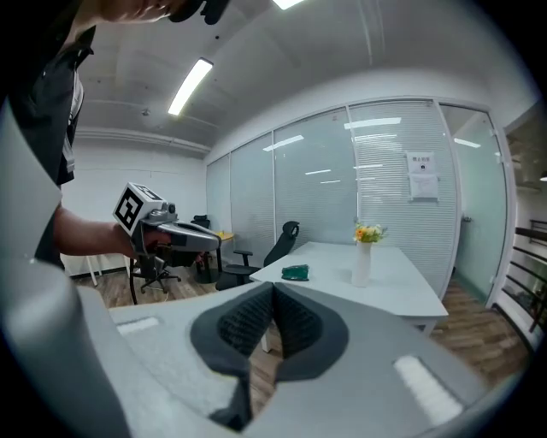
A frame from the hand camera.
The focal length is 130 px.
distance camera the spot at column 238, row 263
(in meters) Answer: approx. 2.51 metres
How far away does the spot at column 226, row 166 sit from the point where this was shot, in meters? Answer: approx. 2.52 metres
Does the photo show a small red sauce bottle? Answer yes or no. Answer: no
